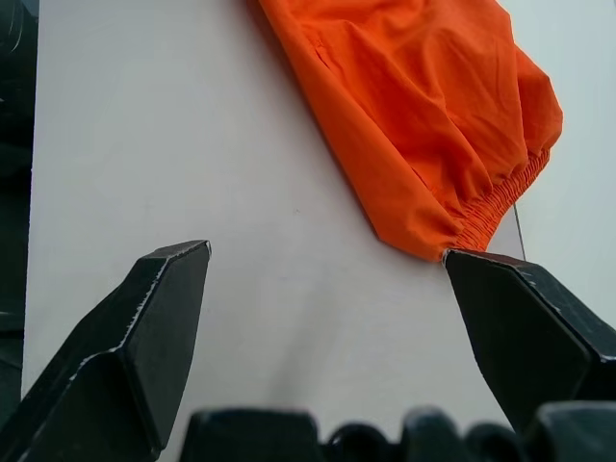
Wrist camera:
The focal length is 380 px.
Range to pixel x=374, y=20? Report lengths in cm. A rough figure will do. Answer: 26
Range to pixel x=346, y=105? Report lengths in cm. A rough figure will do. Answer: 21
Range to pixel x=357, y=149? Report lengths in cm. A rough figure will do. Answer: 21
Range to pixel x=365, y=188? Report lengths in cm. A rough figure will do. Answer: 21
Range to pixel x=166, y=373? Report lengths in cm. A rough figure will do. Answer: 7
Range to pixel x=402, y=257? Report lengths in cm. A rough figure will do. Answer: 23
